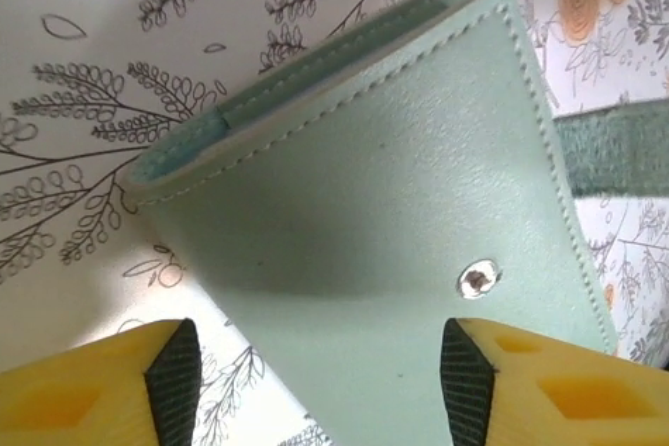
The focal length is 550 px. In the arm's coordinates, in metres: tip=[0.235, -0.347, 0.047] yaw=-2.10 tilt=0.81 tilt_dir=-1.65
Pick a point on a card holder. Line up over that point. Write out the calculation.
Card holder: pixel (390, 213)
Going straight down, the gripper lands at: (269, 317)
Gap right in the picture ≈ 0.015 m
Gap up in the picture ≈ 0.020 m
Picture right, in the arm's axes = (cos(yaw), sin(yaw)) = (cos(-2.10), sin(-2.10)) = (-0.505, -0.863)
Picture up, in the arm's axes = (-sin(yaw), cos(yaw)) = (0.863, -0.505)
Move = gap right · picture right + gap up · picture up = 0.015 · (-0.505, -0.863) + 0.020 · (0.863, -0.505) = (0.010, -0.023) m
New position = tip + move = (0.235, -0.347) + (0.010, -0.023) = (0.245, -0.370) m
Distance to move = √(0.010² + (-0.023)²) = 0.025 m
Already lined up (within 0.02 m)? 0.025 ≥ 0.02, so no
